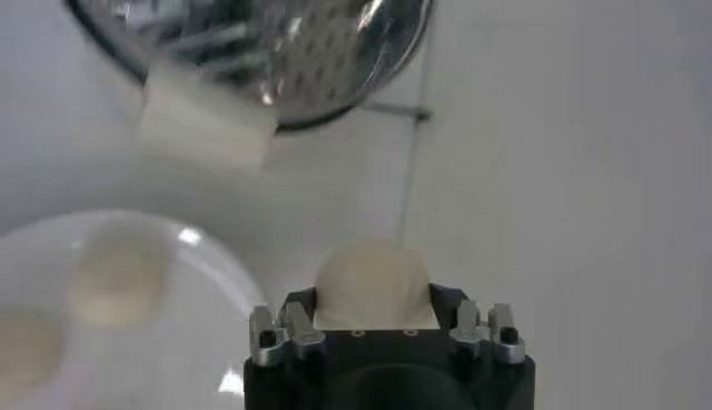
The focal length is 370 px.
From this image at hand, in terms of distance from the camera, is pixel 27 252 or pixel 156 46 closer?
pixel 156 46

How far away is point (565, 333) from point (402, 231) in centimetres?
45.0

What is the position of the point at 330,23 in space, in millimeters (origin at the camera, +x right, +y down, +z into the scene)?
(-27, -182, 355)

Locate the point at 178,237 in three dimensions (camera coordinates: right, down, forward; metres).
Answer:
(-0.205, 0.030, 0.415)

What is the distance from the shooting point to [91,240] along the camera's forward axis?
372 millimetres

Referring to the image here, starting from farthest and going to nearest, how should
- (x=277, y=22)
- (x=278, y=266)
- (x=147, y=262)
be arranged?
(x=278, y=266) → (x=147, y=262) → (x=277, y=22)

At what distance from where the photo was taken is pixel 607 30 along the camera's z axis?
0.871m

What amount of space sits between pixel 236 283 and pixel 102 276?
0.136 meters

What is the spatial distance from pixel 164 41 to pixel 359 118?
30.4cm

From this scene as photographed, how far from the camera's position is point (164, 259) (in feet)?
1.317

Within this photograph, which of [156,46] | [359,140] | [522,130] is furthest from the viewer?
[522,130]

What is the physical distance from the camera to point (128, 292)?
0.387 metres

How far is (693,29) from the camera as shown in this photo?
856 mm

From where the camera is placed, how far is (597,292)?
0.809 metres

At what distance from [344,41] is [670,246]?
100.7 centimetres

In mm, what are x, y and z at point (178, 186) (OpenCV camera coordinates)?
(-209, -29, 423)

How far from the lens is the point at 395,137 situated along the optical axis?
0.584m

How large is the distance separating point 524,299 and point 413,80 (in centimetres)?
44.9

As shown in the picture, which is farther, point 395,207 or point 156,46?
point 395,207

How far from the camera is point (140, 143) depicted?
0.408 metres

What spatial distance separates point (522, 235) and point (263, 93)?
0.565m

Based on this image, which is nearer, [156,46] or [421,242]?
[156,46]

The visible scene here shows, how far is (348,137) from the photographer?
543mm
